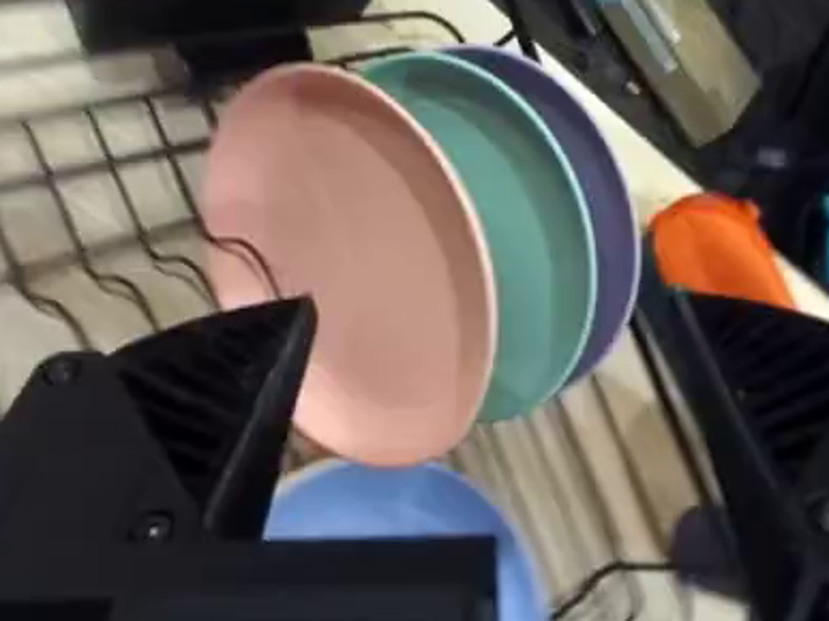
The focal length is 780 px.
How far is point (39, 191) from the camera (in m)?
0.36
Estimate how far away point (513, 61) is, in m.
0.34
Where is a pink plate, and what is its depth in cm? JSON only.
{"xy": [335, 189], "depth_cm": 34.6}
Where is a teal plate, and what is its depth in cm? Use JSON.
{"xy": [487, 129], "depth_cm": 34.9}
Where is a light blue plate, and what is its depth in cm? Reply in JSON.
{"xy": [343, 500], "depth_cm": 37.0}
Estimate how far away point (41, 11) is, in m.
0.38
